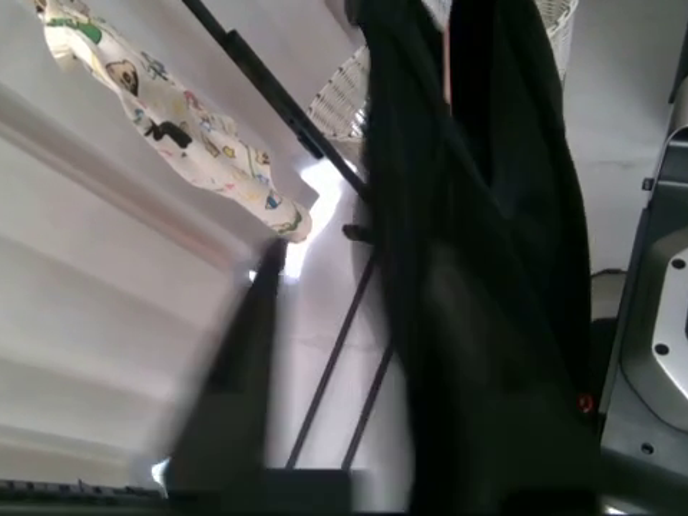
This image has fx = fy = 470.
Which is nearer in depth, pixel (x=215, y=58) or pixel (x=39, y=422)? Pixel (x=39, y=422)
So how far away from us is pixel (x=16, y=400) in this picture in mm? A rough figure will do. 904 millimeters
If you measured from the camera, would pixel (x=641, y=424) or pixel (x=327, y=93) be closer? Pixel (x=641, y=424)
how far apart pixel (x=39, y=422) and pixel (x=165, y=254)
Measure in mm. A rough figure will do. 455 millimeters
